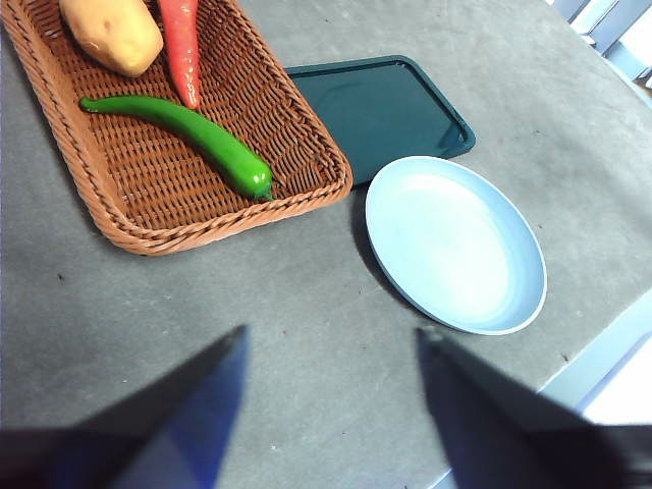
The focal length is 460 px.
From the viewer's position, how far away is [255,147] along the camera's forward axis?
41.4 centimetres

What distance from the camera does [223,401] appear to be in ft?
0.352

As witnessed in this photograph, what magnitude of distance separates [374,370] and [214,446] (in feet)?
0.884

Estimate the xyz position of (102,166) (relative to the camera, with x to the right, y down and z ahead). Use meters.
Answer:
(-0.167, -0.057, 0.335)

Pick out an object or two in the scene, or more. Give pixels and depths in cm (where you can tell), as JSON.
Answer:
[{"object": "basket", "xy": [205, 219]}, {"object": "potato", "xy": [112, 33], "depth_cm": 36.5}, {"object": "grey table", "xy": [306, 306], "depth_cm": 36.9}, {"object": "carrot", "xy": [180, 46], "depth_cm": 40.5}]

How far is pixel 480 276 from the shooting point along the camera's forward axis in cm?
45.7

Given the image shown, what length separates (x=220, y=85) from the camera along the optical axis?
0.437 metres

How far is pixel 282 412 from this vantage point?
0.319 meters

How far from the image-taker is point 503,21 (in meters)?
0.800

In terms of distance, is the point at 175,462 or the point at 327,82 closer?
the point at 175,462

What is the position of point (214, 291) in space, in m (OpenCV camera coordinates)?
(-0.089, 0.035, 0.347)

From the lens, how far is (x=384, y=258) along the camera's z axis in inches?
16.26

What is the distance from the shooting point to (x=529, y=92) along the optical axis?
0.700 m

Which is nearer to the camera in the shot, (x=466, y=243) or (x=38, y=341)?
(x=38, y=341)

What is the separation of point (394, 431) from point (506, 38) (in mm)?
688

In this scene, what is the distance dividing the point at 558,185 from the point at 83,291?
0.548m

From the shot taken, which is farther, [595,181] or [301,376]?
[595,181]

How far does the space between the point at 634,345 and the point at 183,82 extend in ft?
1.724
